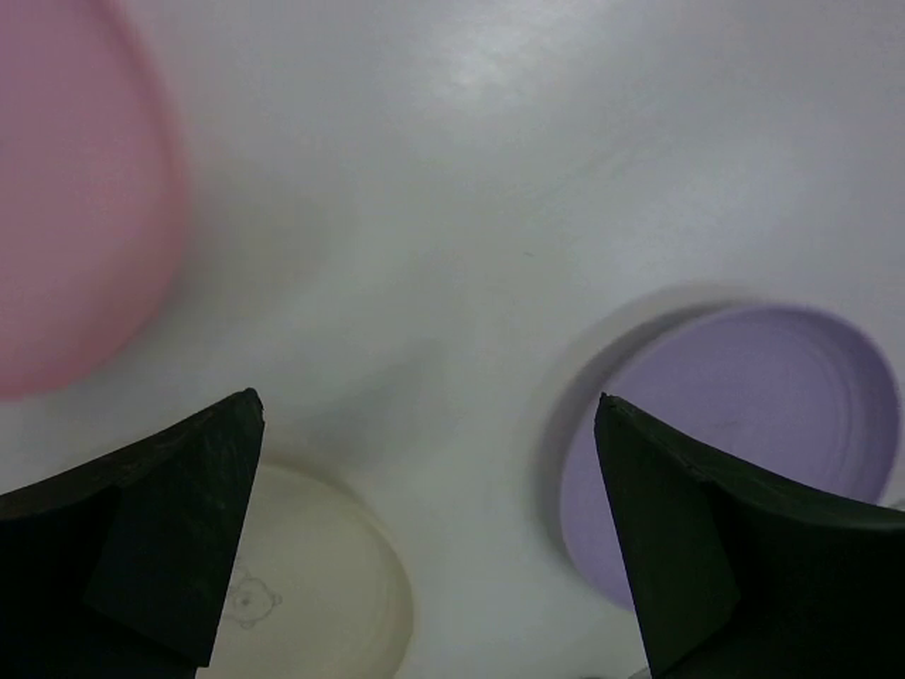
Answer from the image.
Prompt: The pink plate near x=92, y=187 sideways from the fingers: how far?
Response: 141 mm to the left

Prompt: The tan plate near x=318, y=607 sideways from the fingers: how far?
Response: 71 mm to the left

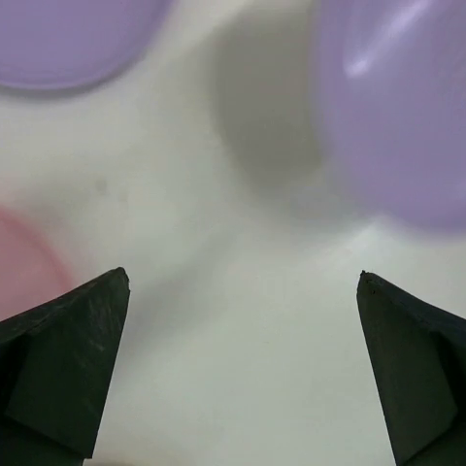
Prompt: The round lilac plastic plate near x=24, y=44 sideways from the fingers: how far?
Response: 153 mm to the left

